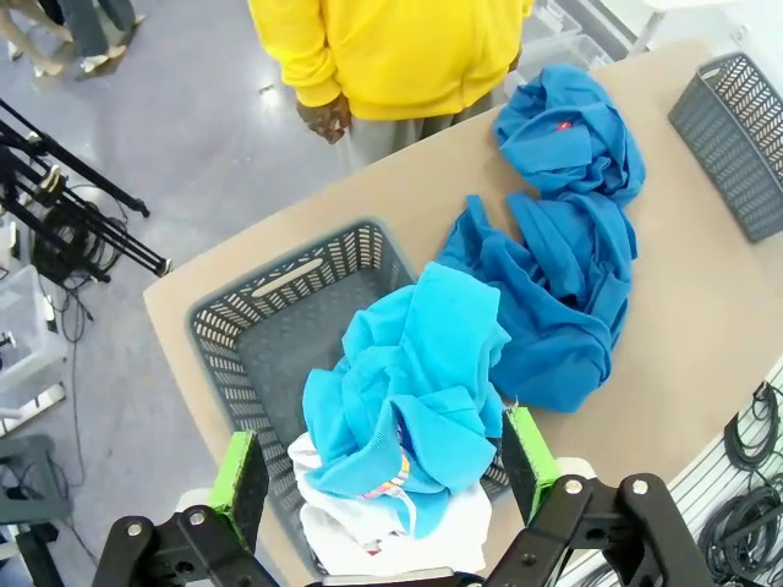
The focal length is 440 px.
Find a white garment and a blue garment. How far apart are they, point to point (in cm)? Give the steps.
White garment: at (357, 537), depth ~ 35.1 cm
Blue garment: at (420, 349), depth ~ 37.5 cm
Offset in the image plane ~ 17.6 cm
Depth offset = 37.5 - 35.1 = 2.4 cm
Total distance = sqrt(offset in the image plane**2 + depth offset**2) = sqrt(17.6**2 + 2.4**2) = 17.8 cm
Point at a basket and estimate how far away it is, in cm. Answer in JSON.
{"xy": [727, 115], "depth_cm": 50.2}
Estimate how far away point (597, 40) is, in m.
1.790
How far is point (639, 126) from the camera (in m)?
0.622
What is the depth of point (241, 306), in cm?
46.1
